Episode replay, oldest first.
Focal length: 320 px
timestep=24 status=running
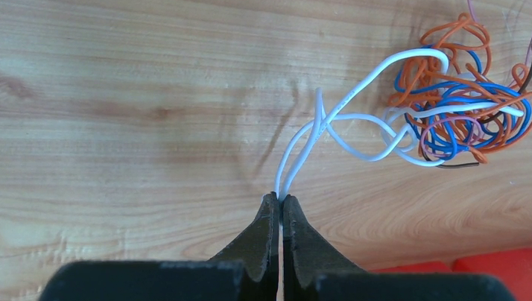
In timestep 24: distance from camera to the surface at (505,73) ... 20.6 centimetres.
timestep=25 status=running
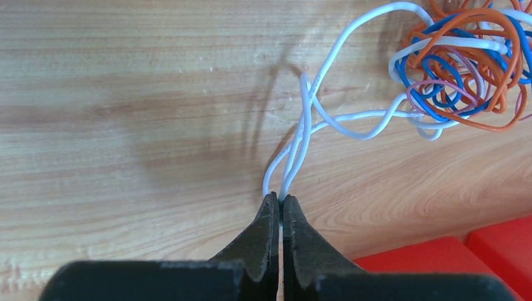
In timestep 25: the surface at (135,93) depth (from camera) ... 12.4 centimetres.
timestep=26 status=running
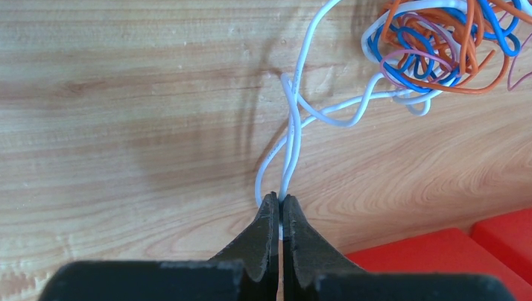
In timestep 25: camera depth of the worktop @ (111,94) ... 12.2 centimetres.
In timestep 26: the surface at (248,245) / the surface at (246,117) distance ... 7.3 centimetres.
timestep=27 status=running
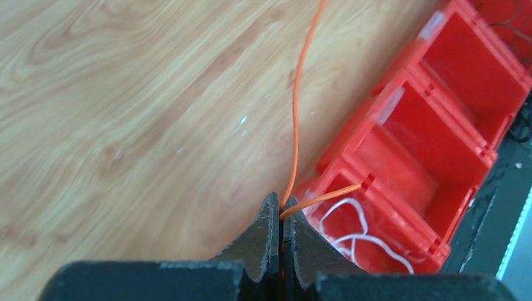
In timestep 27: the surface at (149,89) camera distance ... 30.7 centimetres.
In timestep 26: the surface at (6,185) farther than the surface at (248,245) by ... 4.2 centimetres.
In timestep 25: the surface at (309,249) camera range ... 8.6 centimetres.
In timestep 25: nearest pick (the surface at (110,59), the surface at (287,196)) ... The surface at (110,59).
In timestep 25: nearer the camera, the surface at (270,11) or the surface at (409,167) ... The surface at (270,11).
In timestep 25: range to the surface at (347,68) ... 14.6 centimetres.
